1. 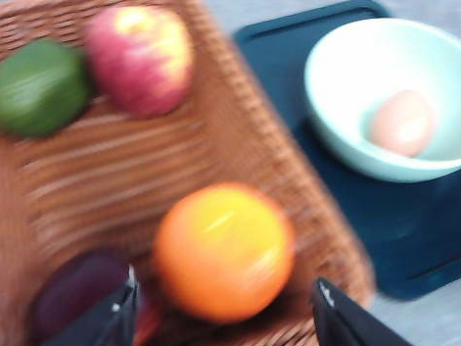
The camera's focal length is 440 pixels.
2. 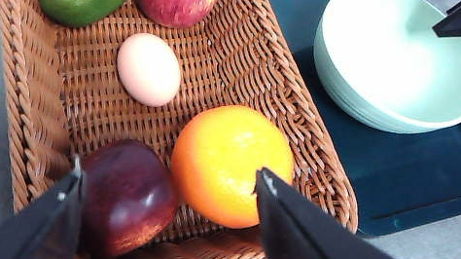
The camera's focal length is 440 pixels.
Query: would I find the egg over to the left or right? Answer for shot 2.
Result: Left.
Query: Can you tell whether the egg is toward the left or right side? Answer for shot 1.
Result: Right.
